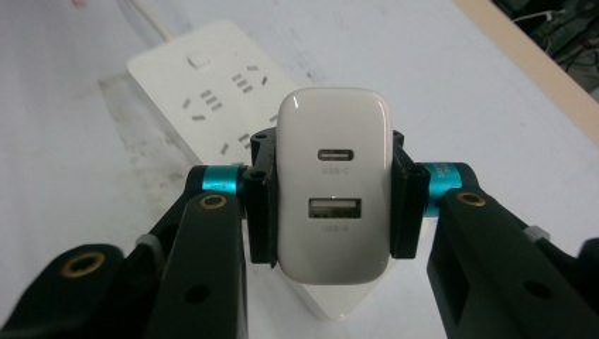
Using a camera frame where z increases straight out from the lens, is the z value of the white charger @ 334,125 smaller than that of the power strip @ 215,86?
yes
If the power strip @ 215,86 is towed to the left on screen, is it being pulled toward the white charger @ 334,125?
no
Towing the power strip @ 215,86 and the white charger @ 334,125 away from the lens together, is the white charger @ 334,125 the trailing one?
yes
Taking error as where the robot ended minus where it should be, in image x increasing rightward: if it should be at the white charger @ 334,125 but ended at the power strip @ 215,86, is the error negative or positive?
negative
